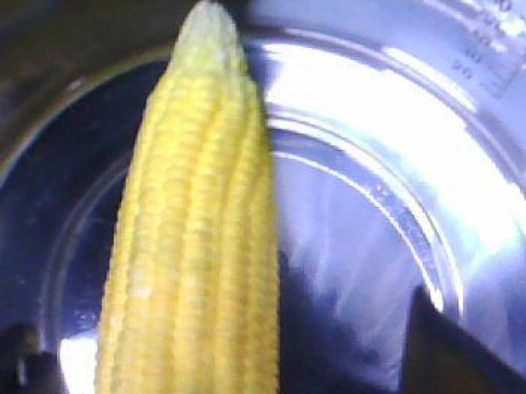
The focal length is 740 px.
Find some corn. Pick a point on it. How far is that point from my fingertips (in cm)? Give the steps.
Where the fingertips would meet: at (229, 373), depth ≈ 11.7 cm
Corn: at (185, 339), depth ≈ 15.7 cm
Ahead = object depth - fingertip depth = 15.7 - 11.7 = 4.0 cm
Right of the fingertips ≈ -0.8 cm
Down from the fingertips ≈ 0.4 cm
Distance = √(ahead² + right² + down²) = √(4.0² + (-0.8)² + 0.4²) = 4.1 cm
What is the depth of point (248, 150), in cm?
18.8
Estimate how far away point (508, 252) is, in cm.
22.6
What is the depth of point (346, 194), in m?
0.246
